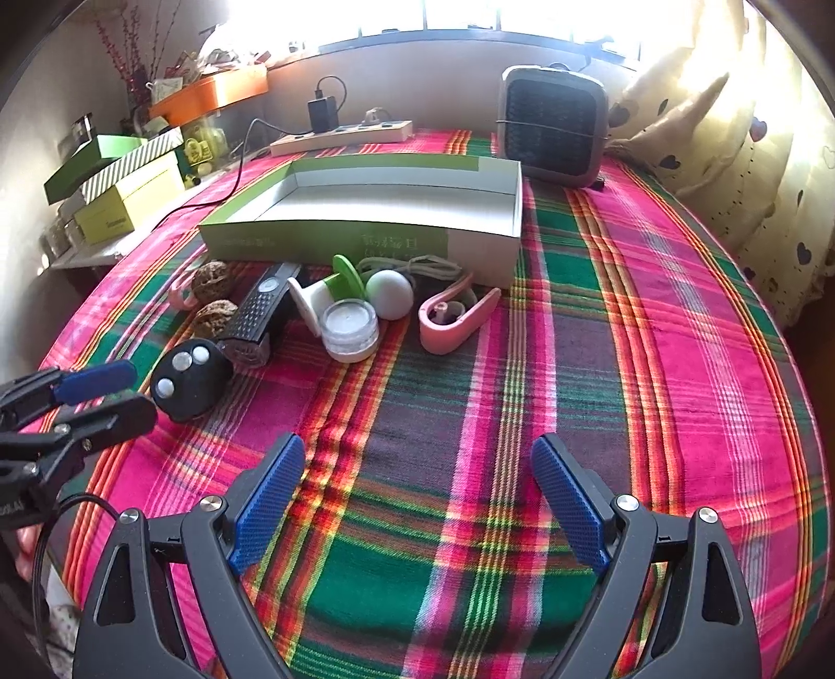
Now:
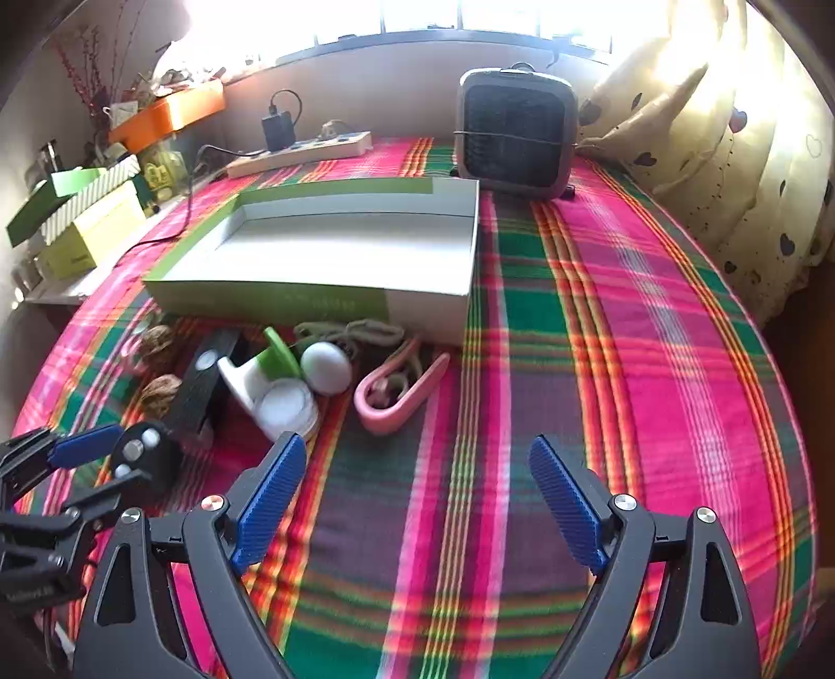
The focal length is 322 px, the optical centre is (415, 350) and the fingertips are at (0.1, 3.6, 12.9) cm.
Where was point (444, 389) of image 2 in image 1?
[495, 321]
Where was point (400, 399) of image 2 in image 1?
[460, 318]
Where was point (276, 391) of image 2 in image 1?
[342, 309]
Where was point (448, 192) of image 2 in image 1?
[492, 170]
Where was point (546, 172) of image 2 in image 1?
[578, 162]
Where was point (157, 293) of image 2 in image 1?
[210, 238]
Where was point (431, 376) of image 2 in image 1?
[486, 303]
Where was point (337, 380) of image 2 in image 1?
[400, 303]
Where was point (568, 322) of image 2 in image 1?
[600, 281]
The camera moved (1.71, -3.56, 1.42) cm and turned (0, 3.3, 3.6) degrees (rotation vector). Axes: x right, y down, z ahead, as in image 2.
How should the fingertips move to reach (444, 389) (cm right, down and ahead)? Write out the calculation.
In image 1: (495, 321)
Lens distortion: small
Corrected for the turn = (495, 321) rotated by (0, -3.3, -3.6) degrees = (474, 317)
Parallax in y = 317 - 389 = -72 px
Pixels from centre = 317 - 350 = -33 px
Depth = (focal length * move down - pixels from centre * move ahead) / parallax = (322 * (-3.56) - (-33) * 1.42) / (-72) = (-1146.32 - (-46.86)) / (-72) = -1099.46 / (-72) = 15.3 cm
Right of the camera = (x - centre x) * depth / focal length = (444 - 415) * 15.3 / 322 = 1.4 cm
Down from the camera = (y - centre y) * depth / focal length = (389 - 350) * 15.3 / 322 = 1.9 cm
From the fingertips = (right, down, depth) - fingertips = (1.4, 1.9, 15.3) - (0.1, 3.6, 12.9) = (1.3, -1.7, 2.4) cm
Is that point where the fingertips would close? no
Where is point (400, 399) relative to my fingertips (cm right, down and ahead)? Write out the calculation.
In image 1: (460, 318)
Lens distortion: small
Corrected for the turn = (460, 318) rotated by (0, -3.3, -3.6) degrees = (439, 316)
Parallax in y = 316 - 399 = -83 px
Pixels from centre = 316 - 350 = -34 px
Depth = (focal length * move down - pixels from centre * move ahead) / parallax = (322 * (-3.56) - (-34) * 1.42) / (-83) = (-1146.32 - (-48.28)) / (-83) = -1098.04 / (-83) = 13.2 cm
Right of the camera = (x - centre x) * depth / focal length = (400 - 415) * 13.2 / 322 = -0.6 cm
Down from the camera = (y - centre y) * depth / focal length = (399 - 350) * 13.2 / 322 = 2.0 cm
From the fingertips = (right, down, depth) - fingertips = (-0.6, 2.0, 13.2) - (0.1, 3.6, 12.9) = (-0.7, -1.6, 0.3) cm
Is that point where the fingertips would close? maybe
